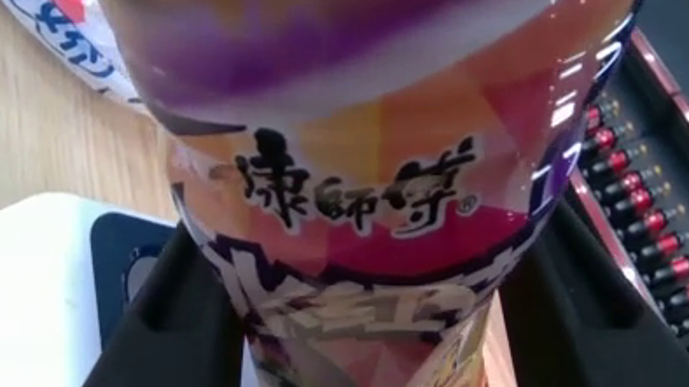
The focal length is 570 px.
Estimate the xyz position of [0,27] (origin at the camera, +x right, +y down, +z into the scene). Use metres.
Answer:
(-0.153, -0.074, 0.248)

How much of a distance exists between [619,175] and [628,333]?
2252 millimetres

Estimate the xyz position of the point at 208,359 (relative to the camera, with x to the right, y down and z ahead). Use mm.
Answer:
(-18, 23, 77)

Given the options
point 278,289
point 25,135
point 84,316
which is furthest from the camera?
point 25,135

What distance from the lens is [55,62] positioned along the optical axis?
0.272 m

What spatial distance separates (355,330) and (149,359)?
0.094 ft

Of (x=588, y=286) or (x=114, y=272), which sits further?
(x=114, y=272)

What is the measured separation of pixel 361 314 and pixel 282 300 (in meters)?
0.011

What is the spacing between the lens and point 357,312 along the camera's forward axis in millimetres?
79

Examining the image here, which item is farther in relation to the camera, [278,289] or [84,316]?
[84,316]

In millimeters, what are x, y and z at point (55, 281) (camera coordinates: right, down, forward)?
(-73, 22, 142)

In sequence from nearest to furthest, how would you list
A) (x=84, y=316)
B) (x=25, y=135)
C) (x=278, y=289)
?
1. (x=278, y=289)
2. (x=84, y=316)
3. (x=25, y=135)

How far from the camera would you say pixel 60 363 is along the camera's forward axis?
133 mm

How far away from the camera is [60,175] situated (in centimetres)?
24.2

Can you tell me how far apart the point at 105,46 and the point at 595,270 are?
0.784 ft

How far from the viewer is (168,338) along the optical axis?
0.261 feet

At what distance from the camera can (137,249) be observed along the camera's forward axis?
0.551ft

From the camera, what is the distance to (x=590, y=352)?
0.076 metres

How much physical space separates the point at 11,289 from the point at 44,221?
1.9 centimetres

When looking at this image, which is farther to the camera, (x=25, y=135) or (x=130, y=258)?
(x=25, y=135)

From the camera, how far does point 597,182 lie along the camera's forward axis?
83.31 inches

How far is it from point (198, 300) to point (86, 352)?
6.8 centimetres

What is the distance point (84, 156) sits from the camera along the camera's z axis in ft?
0.859
